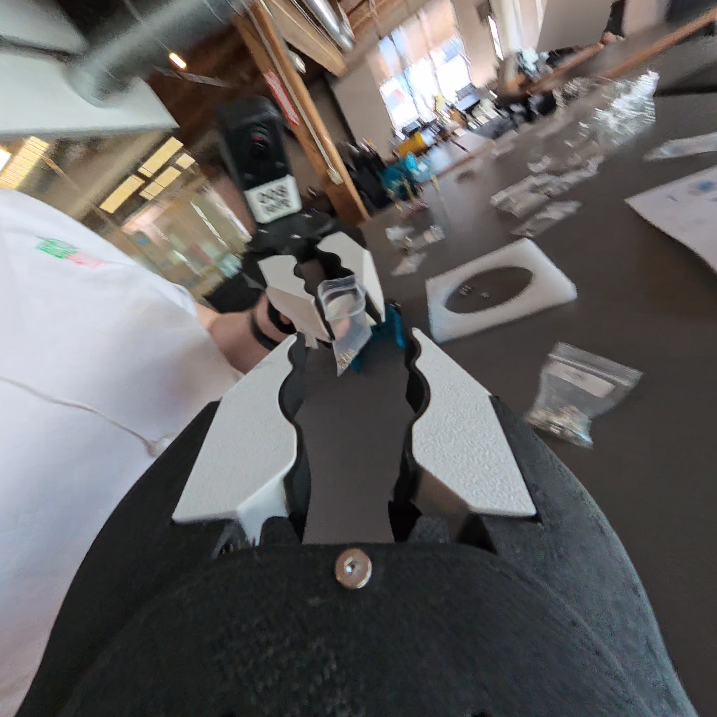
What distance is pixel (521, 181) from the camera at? Around 492mm
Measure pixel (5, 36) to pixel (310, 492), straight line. Around 3952mm
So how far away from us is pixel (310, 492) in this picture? Around 234mm
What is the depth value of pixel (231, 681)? Around 39mm
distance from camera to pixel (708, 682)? Around 94mm
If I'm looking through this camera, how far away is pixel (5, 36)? Around 2148mm
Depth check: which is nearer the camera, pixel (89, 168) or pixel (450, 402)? Pixel (450, 402)
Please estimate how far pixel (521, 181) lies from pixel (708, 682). Around 580mm
